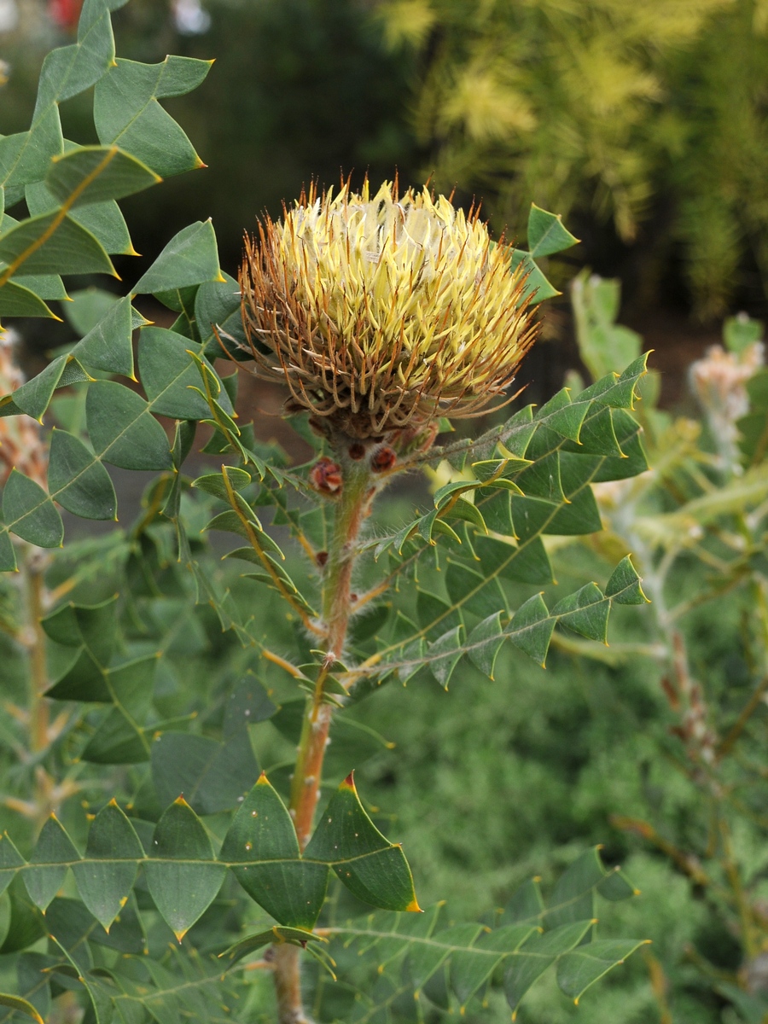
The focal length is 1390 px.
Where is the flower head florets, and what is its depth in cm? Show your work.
Location: (384, 309)
Endpoints: (241, 278), (532, 340)
Size in the image = √((532 − 241)² + (340 − 278)²) = 298 px
True size ≈ 7.8 cm
Distance from the camera = focal length × true size ÷ size in the image = 1390 × 7.8 ÷ 298 = 36.4 cm
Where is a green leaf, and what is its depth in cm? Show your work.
Location: (272, 859)
Endpoints: (246, 798), (305, 927)
Size in the image = √((305 − 246)² + (927 − 798)²) = 142 px
True size ≈ 3.5 cm
Distance from the camera = focal length × true size ÷ size in the image = 1390 × 3.5 ÷ 142 = 34.3 cm
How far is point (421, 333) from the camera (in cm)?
35.9
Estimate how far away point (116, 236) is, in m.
0.357
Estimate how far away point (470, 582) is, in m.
0.414
